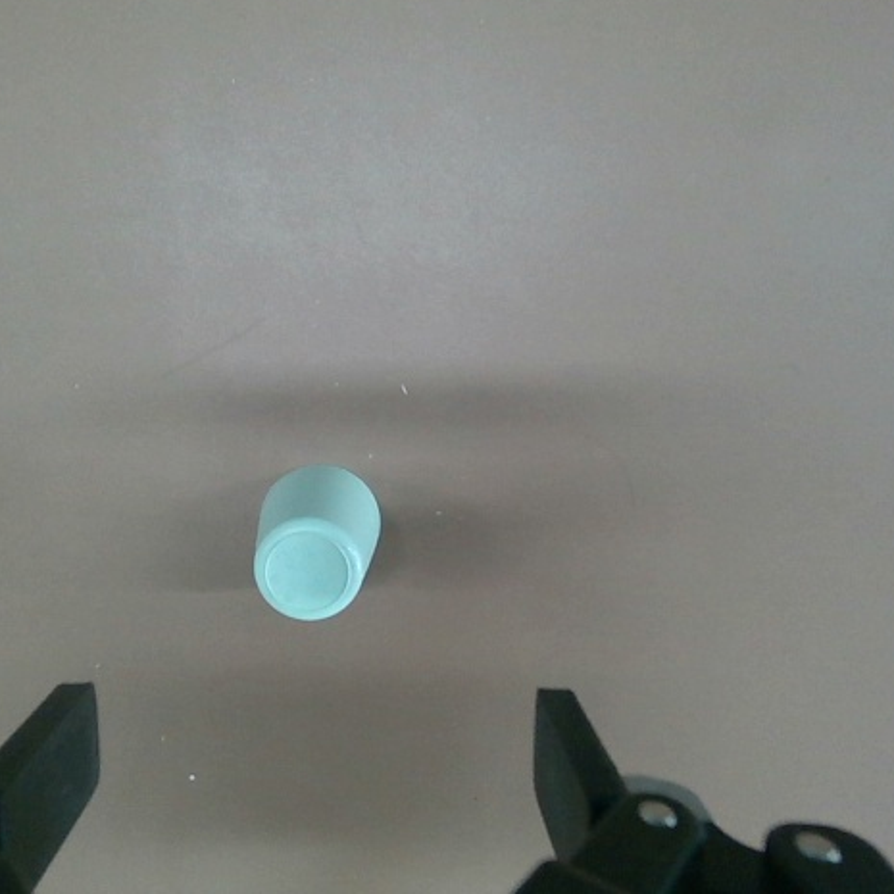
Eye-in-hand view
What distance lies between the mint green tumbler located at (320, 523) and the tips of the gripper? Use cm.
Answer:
Distance from the claw tips to the mint green tumbler located at (320, 523) is estimated at 22.2 centimetres.
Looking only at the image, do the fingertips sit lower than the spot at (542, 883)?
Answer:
No.
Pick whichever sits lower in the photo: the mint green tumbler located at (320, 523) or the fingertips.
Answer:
In the photo, the fingertips appear lower than the mint green tumbler located at (320, 523).
